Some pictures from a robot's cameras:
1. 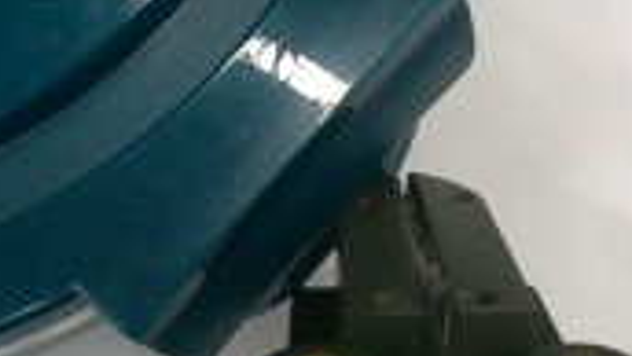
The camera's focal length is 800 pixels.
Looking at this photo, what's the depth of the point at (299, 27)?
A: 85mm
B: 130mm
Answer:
A
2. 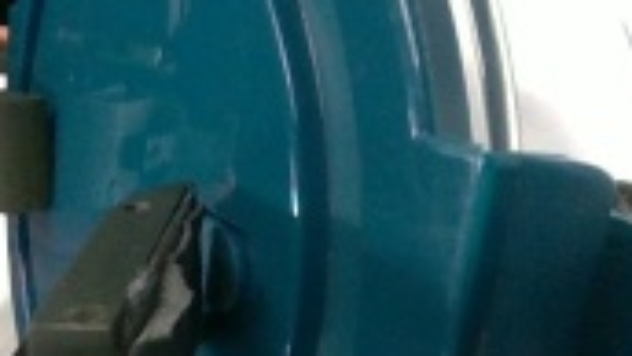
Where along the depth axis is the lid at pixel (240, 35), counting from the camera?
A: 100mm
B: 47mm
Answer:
A
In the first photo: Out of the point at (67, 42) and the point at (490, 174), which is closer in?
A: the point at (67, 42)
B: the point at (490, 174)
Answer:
A
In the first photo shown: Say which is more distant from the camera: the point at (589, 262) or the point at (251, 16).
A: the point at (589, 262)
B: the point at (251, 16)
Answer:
A
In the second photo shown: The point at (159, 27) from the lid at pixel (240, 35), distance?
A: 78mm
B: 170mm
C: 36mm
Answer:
C
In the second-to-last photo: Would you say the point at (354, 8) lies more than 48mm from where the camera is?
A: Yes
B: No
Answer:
A
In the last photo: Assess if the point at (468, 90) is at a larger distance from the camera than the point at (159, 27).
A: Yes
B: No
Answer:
B
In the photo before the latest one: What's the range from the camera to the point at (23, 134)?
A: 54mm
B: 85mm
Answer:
B
